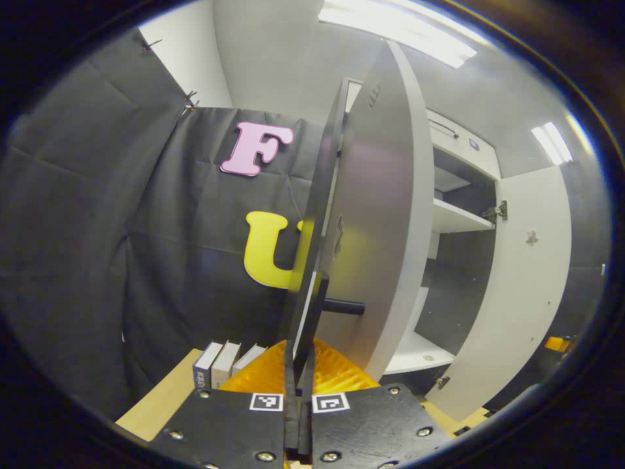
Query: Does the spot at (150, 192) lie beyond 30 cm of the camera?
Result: yep
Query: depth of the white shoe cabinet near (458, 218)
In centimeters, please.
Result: ~54.3 cm
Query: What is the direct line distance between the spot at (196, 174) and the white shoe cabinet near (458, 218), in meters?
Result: ~1.003 m
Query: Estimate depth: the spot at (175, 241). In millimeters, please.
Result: ~685 mm
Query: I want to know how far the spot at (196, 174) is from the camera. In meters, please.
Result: ~0.752 m
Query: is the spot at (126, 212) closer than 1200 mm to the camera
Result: yep
